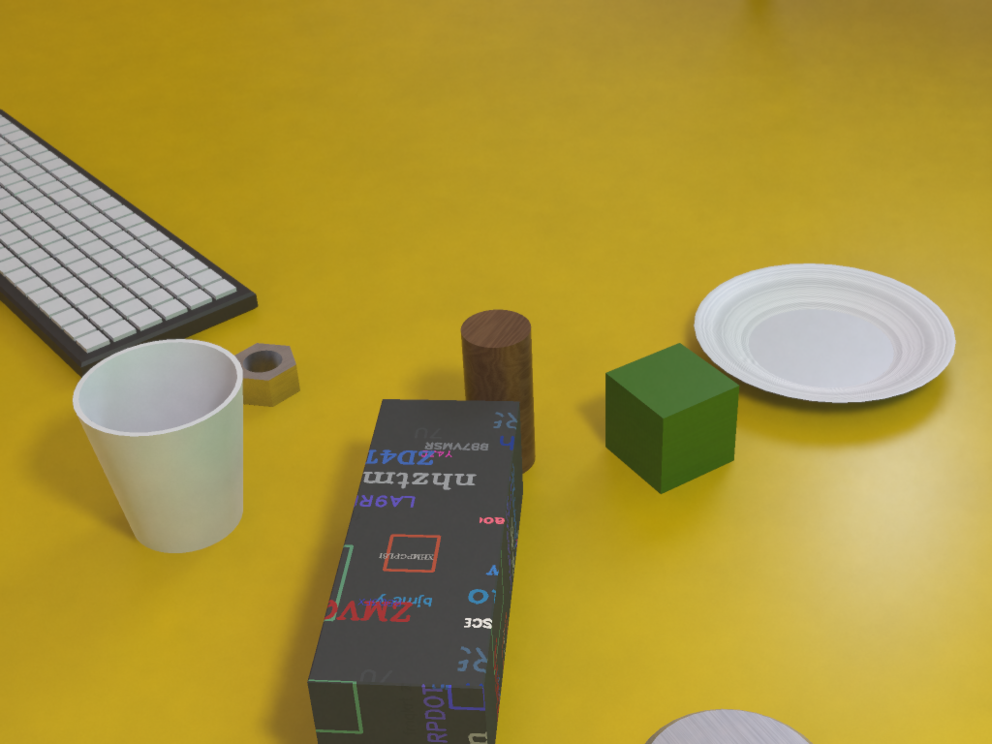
which is nearer, the box at pixel 424,579 or the nut at pixel 268,374 -> the box
Measure the straight-line distance from the box at pixel 424,579 to the spot at 601,231. Give it in meters. -> 0.453 metres
What's the front-to-back distance from the cube at pixel 670,417 to the spot at 601,231, relative to the camera? Give it in meters. -> 0.278 metres
